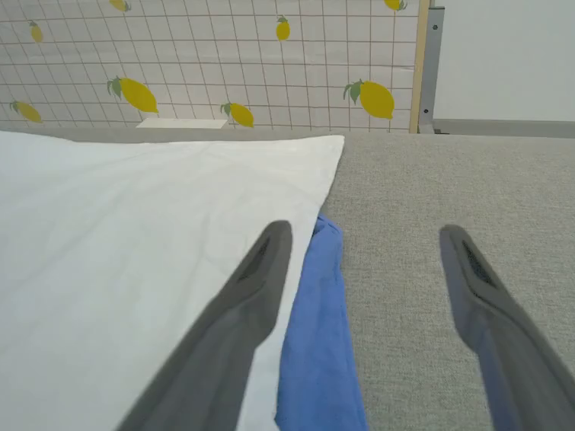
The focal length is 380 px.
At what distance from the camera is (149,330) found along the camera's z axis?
0.211m

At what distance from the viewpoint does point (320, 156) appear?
1.091 ft

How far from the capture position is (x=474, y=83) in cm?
89.3

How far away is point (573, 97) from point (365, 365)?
3.415ft

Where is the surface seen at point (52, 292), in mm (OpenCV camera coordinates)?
(-134, 44, 241)

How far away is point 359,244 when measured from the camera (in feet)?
0.793

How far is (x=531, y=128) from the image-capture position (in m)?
0.933

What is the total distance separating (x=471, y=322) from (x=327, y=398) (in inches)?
4.05

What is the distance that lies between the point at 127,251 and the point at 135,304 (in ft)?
0.154

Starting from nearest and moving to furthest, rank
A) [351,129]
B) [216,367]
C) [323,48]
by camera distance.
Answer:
[216,367] < [323,48] < [351,129]

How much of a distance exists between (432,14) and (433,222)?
762 millimetres

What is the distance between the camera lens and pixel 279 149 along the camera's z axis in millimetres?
350

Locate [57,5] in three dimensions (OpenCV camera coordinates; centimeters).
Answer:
(-50.6, -46.5, 88.7)

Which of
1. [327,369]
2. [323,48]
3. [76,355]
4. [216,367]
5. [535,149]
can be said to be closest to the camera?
[216,367]

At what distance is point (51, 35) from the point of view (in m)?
0.939

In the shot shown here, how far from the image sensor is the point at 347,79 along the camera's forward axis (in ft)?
2.724

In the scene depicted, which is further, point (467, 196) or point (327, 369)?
point (467, 196)

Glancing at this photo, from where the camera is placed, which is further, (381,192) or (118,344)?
(381,192)

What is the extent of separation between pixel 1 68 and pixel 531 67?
1.334 metres

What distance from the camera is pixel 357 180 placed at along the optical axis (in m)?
0.303

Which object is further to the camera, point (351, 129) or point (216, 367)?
point (351, 129)

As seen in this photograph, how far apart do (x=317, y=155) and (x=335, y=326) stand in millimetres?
180

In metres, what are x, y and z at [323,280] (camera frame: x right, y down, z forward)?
(0.020, 0.035, 0.201)
